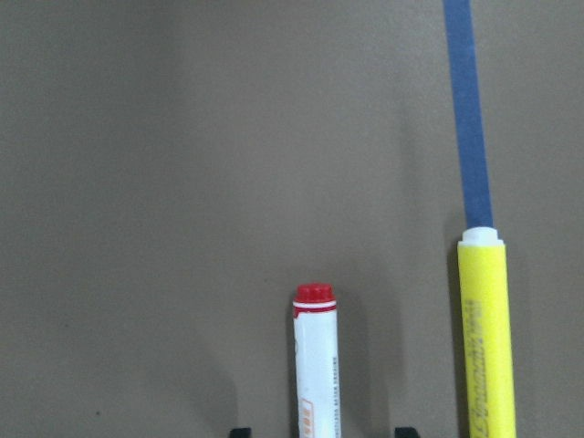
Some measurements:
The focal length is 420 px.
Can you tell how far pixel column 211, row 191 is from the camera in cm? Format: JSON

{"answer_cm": 16.2}

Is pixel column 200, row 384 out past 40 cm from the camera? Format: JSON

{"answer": false}

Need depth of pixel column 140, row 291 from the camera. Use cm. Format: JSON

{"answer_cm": 16.3}

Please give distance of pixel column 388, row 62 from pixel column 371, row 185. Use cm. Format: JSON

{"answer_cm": 4.7}

